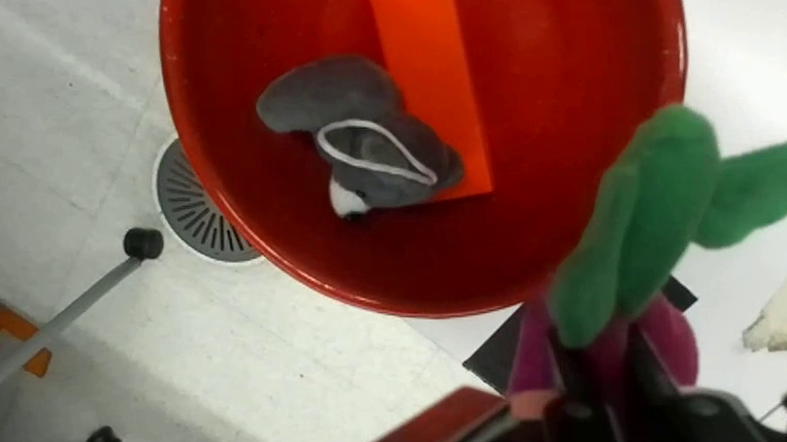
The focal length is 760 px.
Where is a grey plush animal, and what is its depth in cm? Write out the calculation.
Pixel: (334, 100)
Edges: (302, 66), (414, 204)
Apparent size = √((414 - 302)² + (204 - 66)²) = 178 px
Actual size ≈ 5.6 cm
Depth = focal length · actual size / apparent size = 760 · 5.6 / 178 = 23.9 cm
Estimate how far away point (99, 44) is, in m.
1.21
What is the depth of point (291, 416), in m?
1.47
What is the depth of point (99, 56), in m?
1.22
